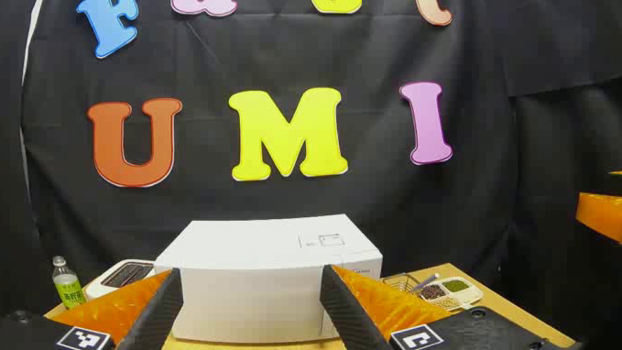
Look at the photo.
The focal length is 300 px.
the white microwave @ <259, 266> range from camera: 44.1 centimeters
farther of the point at <132, 327> and the point at <463, 21>: the point at <463, 21>
Distance (the white microwave @ <259, 266>, the point at <362, 59>): 75.1 centimeters
the point at <74, 267> depth: 66.3 centimeters
the point at <97, 146> depth estimate: 67.4 centimeters
est. distance the point at <97, 146> to the point at <18, 151>: 27.7 centimeters
viewer distance to the point at <64, 120>: 62.6 centimeters
